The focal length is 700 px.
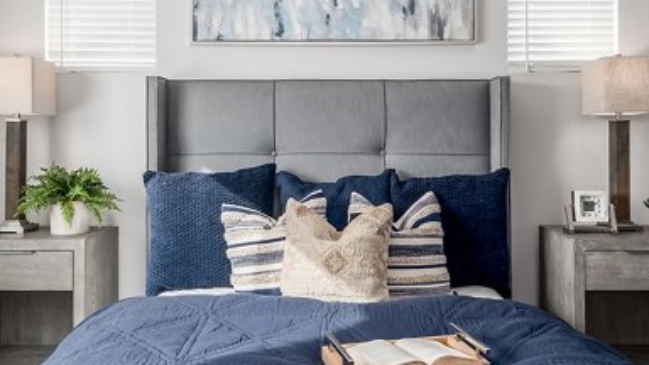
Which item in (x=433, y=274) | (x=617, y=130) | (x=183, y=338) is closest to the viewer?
(x=183, y=338)

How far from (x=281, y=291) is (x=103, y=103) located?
5.27 feet

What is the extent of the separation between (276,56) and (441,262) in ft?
4.66

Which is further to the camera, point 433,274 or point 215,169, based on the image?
point 215,169

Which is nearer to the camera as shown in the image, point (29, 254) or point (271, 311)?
point (271, 311)

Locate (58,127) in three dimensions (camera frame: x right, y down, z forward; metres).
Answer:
(-1.33, -0.27, 3.54)

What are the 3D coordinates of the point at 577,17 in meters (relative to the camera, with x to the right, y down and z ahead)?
(1.27, -0.83, 3.50)

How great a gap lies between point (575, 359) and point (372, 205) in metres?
1.47

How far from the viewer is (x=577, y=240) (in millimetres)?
2966

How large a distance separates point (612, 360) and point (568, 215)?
1.74m

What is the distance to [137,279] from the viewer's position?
11.5 feet

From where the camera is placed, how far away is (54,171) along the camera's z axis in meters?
3.22

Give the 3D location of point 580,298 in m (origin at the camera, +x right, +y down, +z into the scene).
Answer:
(1.09, 0.49, 2.94)

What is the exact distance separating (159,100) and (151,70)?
393 mm

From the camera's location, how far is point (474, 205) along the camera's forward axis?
2948 mm

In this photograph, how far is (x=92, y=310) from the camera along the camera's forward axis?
121 inches

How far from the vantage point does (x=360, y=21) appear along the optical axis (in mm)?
3480

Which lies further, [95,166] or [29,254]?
[95,166]

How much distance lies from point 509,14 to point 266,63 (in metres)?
1.24

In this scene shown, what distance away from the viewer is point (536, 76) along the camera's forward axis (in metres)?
3.49

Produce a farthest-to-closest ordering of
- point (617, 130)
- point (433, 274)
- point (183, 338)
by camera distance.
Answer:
point (617, 130) → point (433, 274) → point (183, 338)

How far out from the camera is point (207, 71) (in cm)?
352

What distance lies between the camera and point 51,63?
339 centimetres
